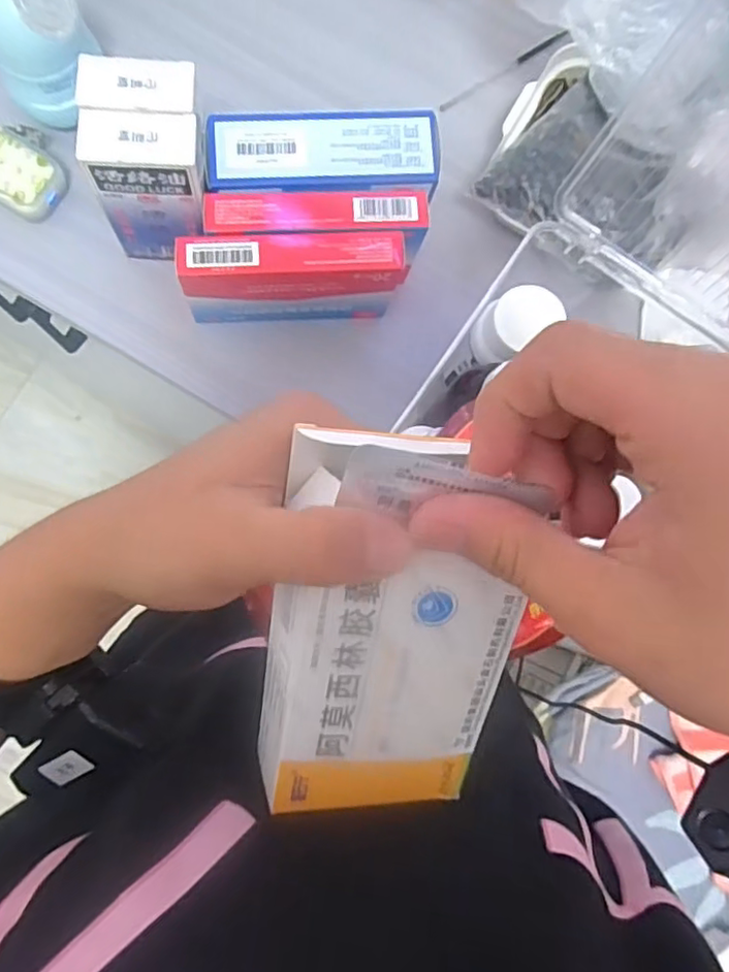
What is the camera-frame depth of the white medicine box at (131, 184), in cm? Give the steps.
Opposite edges: (139, 112), (139, 259)
True size across the view ≈ 9.7 cm
Size in the image = 259 - 112 = 147 px
Focal length ≈ 610 px
Distance = focal length · true size / size in the image = 610 · 9.7 / 147 = 40.3 cm
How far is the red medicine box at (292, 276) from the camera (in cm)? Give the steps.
Opposite edges: (177, 277), (408, 270)
True size across the view ≈ 15.9 cm
Size in the image = √((408 - 177)² + (277 - 270)²) = 231 px
Distance = focal length · true size / size in the image = 610 · 15.9 / 231 = 42.0 cm
